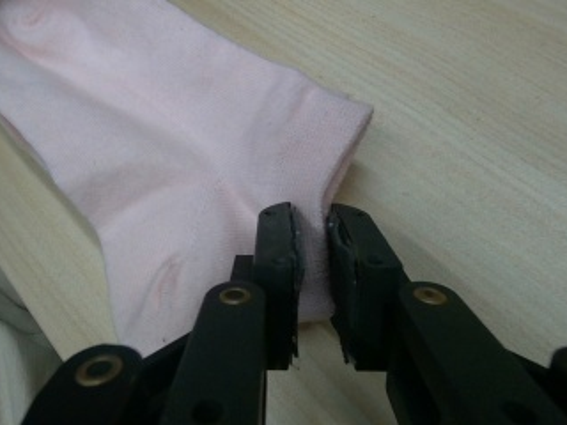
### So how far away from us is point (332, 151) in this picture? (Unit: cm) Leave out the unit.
9.4

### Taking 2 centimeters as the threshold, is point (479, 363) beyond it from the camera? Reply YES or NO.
YES.

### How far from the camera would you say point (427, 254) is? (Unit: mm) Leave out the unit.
115

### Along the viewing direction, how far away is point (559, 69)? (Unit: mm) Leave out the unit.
122

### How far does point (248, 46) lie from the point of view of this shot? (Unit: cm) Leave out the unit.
14.7

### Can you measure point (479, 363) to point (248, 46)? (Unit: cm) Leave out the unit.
13.3

